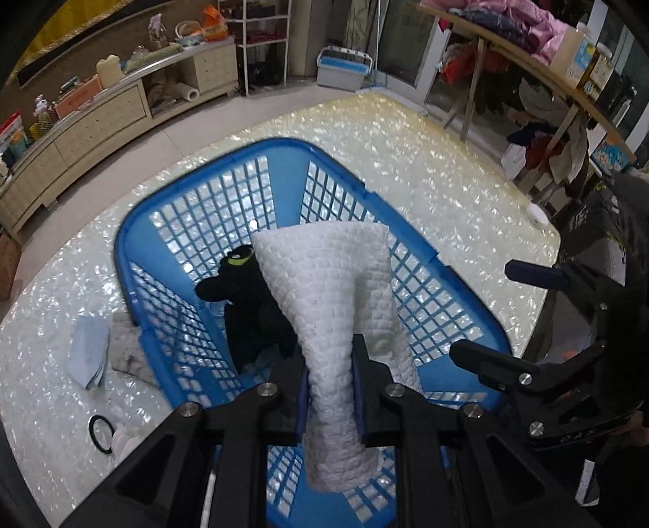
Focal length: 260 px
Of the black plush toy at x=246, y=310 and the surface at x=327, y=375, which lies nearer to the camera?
the surface at x=327, y=375
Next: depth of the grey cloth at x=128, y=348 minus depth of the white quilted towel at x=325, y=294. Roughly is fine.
117 mm
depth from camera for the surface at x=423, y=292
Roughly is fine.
170 mm
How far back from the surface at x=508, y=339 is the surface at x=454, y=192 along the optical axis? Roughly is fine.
258 mm
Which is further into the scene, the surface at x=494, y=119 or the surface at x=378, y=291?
the surface at x=494, y=119
